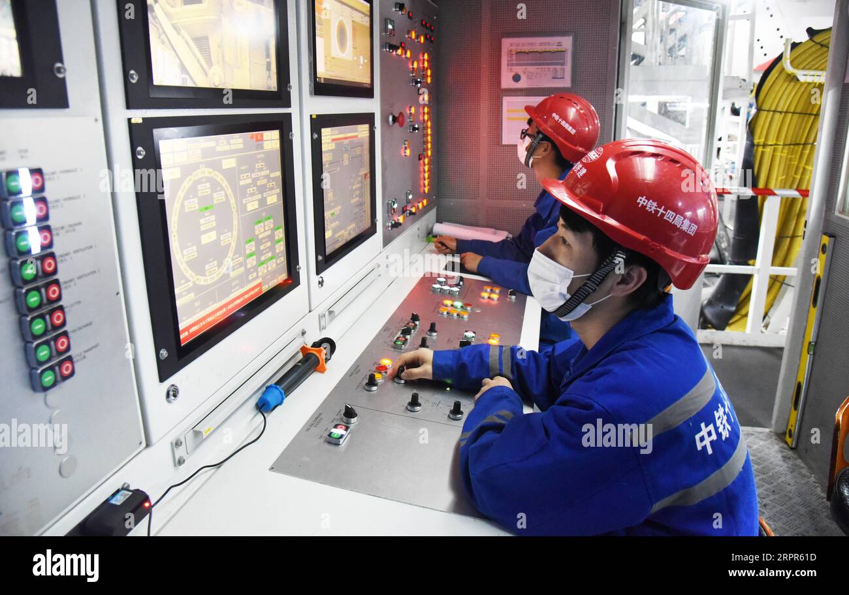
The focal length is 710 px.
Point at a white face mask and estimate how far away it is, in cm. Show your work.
Position in the image: (554, 285)
Opposite edges: (531, 258), (582, 315)
Span in the image = √((582 - 531)² + (315 - 258)²) = 76 px
Actual span ≈ 12.8 cm
Depth = focal length · actual span / span in the image = 710 · 12.8 / 76 = 119.6 cm
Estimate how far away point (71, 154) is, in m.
0.918
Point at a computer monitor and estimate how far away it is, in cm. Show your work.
Position in the image: (214, 226)
Opposite edges: (194, 358), (226, 119)
Span in the image = √((226 - 194)² + (358 - 119)²) = 241 px
Actual span ≈ 41.4 cm
Depth = focal length · actual span / span in the image = 710 · 41.4 / 241 = 122.0 cm
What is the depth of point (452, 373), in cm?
144.3
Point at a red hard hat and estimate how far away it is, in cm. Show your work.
Position in the image: (646, 202)
Opposite edges: (576, 163), (712, 243)
Span in the image = √((712 - 576)² + (243 - 163)²) = 158 px
Actual span ≈ 24.0 cm
Depth = focal length · actual span / span in the image = 710 · 24.0 / 158 = 107.8 cm
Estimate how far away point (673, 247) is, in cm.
108.3
